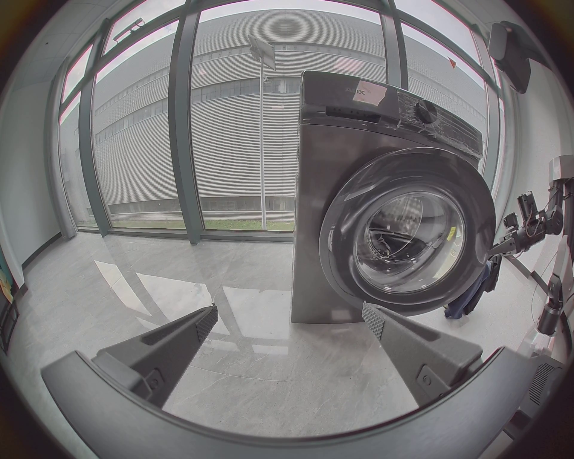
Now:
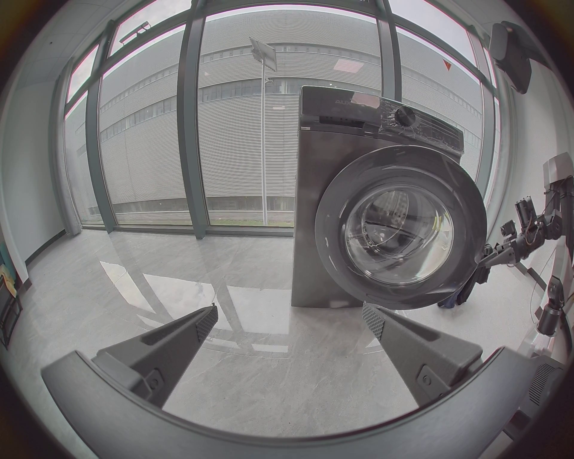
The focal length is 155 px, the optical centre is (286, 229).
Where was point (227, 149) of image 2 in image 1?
[222, 149]
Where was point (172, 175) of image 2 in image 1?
[165, 177]
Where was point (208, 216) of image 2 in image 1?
[203, 219]
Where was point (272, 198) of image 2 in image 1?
[271, 198]
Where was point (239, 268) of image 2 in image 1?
[235, 277]
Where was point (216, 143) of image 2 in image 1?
[213, 143]
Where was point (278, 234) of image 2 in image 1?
[276, 239]
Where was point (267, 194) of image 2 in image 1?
[266, 194]
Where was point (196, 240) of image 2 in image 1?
[191, 246]
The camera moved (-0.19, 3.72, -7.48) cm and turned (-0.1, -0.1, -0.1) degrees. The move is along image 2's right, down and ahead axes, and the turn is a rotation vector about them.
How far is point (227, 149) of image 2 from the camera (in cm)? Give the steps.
Match in image 1: (222, 149)
Lens distortion: too large to triangulate
Estimated depth ~ 105.3 cm
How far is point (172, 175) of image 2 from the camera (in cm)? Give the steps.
Match in image 1: (165, 177)
Lens distortion: too large to triangulate
Estimated depth ~ 111.3 cm
